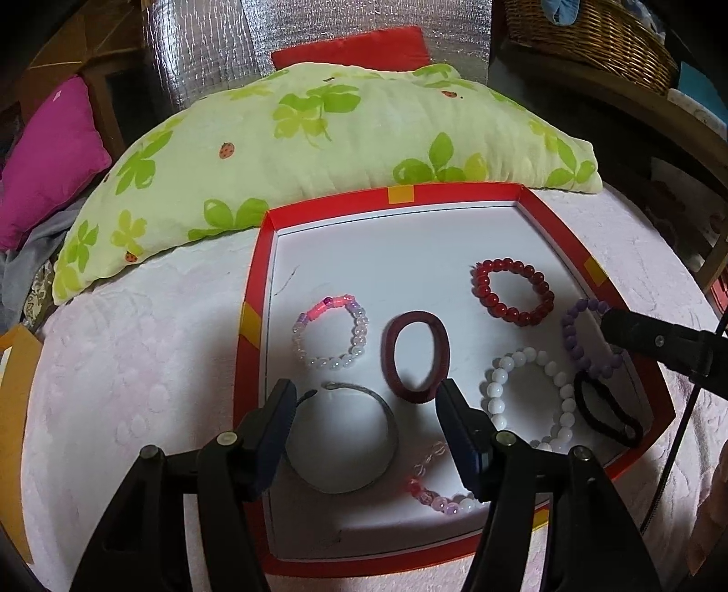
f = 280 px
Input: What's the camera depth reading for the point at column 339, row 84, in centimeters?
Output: The camera is separated from the point at column 339, row 84 by 27.0cm.
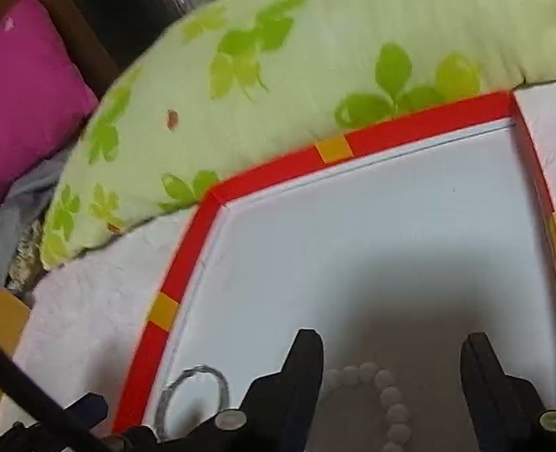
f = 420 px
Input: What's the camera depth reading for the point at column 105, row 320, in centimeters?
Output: The camera is separated from the point at column 105, row 320 by 40.0cm.
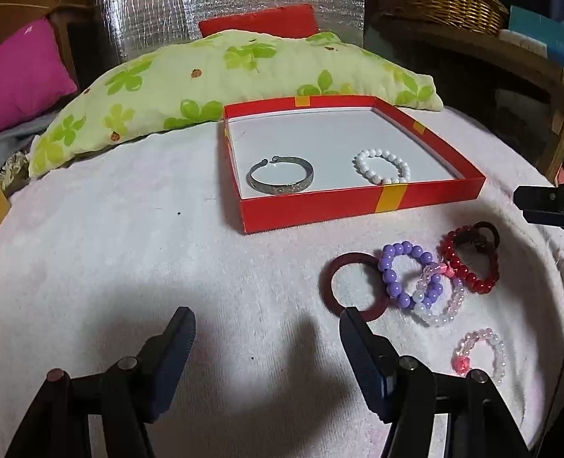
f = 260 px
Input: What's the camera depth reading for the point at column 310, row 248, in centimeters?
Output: The camera is separated from the point at column 310, row 248 by 19.5cm.
